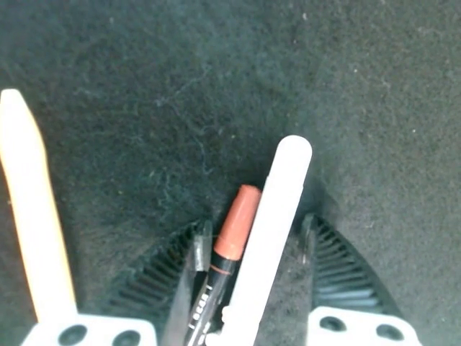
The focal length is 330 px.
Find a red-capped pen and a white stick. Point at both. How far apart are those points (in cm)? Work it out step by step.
Red-capped pen: pixel (232, 229), depth ~ 12.6 cm
White stick: pixel (278, 206), depth ~ 12.2 cm
Gap in the image plane ~ 2.0 cm
Depth gap = 12.6 - 12.2 = 0.4 cm
Straight-line distance = sqrt(gap in the image plane**2 + depth gap**2) = sqrt(2.0**2 + 0.4**2) = 2.0 cm
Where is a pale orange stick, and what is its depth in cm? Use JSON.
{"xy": [29, 216], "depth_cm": 11.9}
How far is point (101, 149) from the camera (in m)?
0.124
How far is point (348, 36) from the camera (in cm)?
13.0
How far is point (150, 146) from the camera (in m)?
0.126
